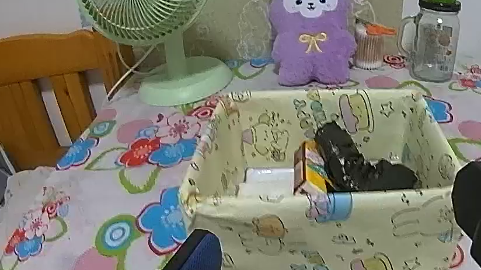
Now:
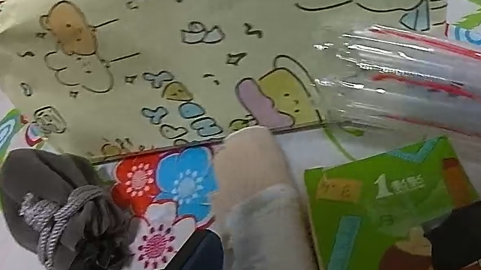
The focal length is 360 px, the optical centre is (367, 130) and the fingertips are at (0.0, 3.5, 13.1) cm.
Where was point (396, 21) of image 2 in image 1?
[436, 238]
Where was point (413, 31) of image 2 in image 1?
[443, 242]
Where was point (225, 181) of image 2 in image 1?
out of view
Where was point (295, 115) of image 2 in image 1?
out of view
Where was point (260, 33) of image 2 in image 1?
[372, 243]
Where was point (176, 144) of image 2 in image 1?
out of view
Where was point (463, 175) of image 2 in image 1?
out of view
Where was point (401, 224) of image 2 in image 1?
out of view
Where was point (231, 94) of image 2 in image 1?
[347, 265]
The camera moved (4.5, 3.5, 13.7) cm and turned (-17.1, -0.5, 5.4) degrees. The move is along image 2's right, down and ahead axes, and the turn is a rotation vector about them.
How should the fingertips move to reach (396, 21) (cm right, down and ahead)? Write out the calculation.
Same point in image 1: (436, 238)
Lens distortion: too large to triangulate
Estimated depth ≈ 12.2 cm
Right of the camera = (x - centre x) · depth / focal length = (396 - 367) · 12.2 / 360 = 1.0 cm
Down from the camera = (y - centre y) · depth / focal length = (21 - 130) · 12.2 / 360 = -3.7 cm
Offset = (right, down, depth) - fingertips = (1.0, -3.7, 12.2) - (0.0, 3.5, 13.1) = (1.0, -7.2, -0.9) cm
If I closed now, would that point be between the fingertips? no
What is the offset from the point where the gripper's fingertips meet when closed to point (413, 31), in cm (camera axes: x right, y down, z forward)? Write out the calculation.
Same point in image 1: (443, 242)
Lens distortion: too large to triangulate
Estimated depth ≈ 12.6 cm
Right of the camera ≈ 1.7 cm
Down from the camera ≈ -3.6 cm
Offset = (right, down, depth) - fingertips = (1.7, -3.6, 12.6) - (0.0, 3.5, 13.1) = (1.7, -7.1, -0.5) cm
If I closed now, would that point be between the fingertips? no
